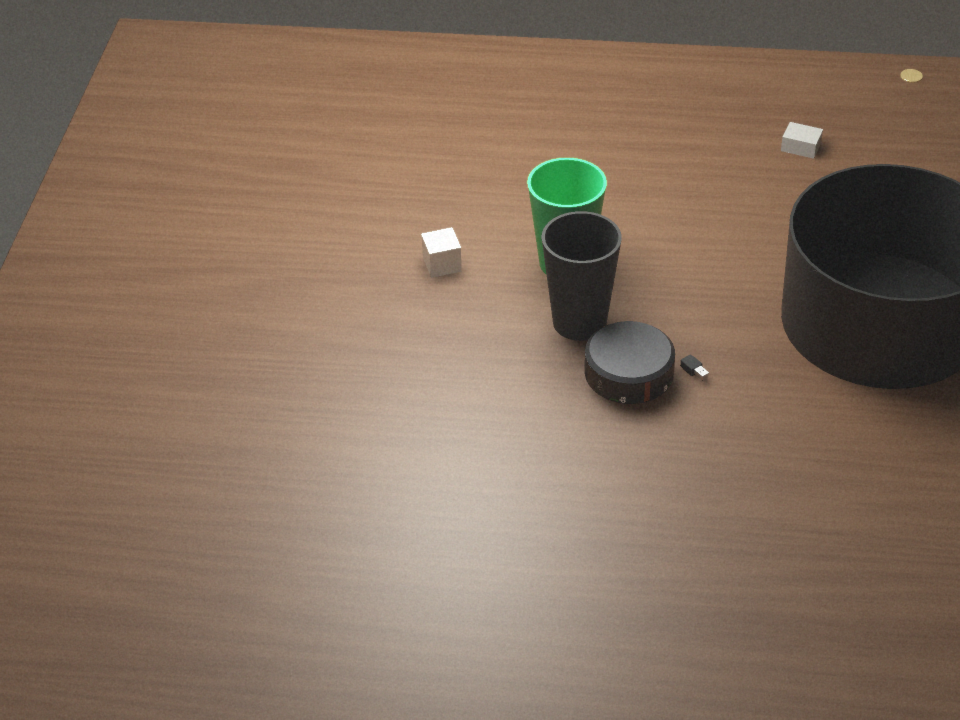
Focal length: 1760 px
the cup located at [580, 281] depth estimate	1.66 meters
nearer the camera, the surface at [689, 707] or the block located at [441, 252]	the surface at [689, 707]
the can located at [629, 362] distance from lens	1.65 meters
